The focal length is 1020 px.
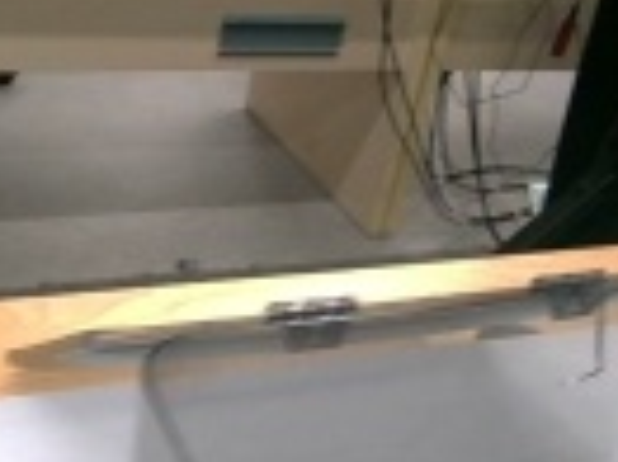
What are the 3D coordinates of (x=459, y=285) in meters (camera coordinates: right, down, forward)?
(0.082, 0.030, 0.583)

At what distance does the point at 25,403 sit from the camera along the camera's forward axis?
0.399m

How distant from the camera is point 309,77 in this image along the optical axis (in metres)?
1.976

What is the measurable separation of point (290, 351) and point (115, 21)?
3.925ft

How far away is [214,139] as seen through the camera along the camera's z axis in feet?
6.761

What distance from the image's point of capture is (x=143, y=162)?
1.918m

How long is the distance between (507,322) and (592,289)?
38 millimetres

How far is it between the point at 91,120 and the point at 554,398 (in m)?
1.751

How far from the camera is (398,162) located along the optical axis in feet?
5.877

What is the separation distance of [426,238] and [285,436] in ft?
4.991

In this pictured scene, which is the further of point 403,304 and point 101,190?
point 101,190

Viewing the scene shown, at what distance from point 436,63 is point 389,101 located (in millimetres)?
99

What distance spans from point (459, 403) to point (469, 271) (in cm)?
24.4

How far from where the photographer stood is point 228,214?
180.0cm

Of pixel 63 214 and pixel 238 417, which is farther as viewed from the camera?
pixel 63 214

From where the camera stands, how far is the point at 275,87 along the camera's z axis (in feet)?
6.873

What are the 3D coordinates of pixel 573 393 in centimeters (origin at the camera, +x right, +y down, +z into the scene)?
(9.8, 6.1, 39.5)

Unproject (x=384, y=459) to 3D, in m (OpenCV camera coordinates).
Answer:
(0.026, 0.083, 0.374)

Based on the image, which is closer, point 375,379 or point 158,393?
point 158,393

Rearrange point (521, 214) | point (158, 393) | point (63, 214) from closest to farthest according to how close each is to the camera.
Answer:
point (158, 393), point (63, 214), point (521, 214)

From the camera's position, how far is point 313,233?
1.807 metres

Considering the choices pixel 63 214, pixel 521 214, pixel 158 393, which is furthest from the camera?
pixel 521 214

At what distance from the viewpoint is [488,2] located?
168.6 centimetres
